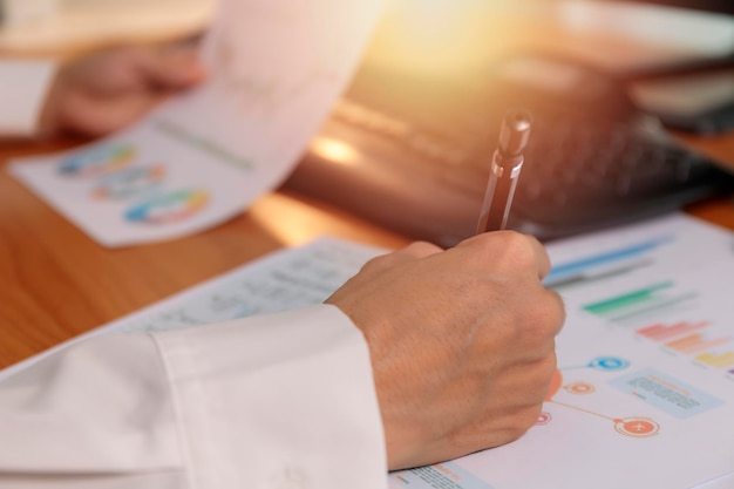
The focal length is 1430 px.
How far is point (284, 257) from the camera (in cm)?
70.0
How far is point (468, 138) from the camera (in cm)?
77.3
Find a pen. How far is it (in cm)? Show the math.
Position in the image: (504, 170)
Edge pixels: (489, 230), (521, 109)
Apparent size = √((521 − 489)² + (230 − 109)²) = 125 px
Actual size ≈ 4.8 cm
Depth = focal length × actual size / apparent size = 1430 × 4.8 / 125 = 54.9 cm
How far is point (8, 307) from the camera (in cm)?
66.0
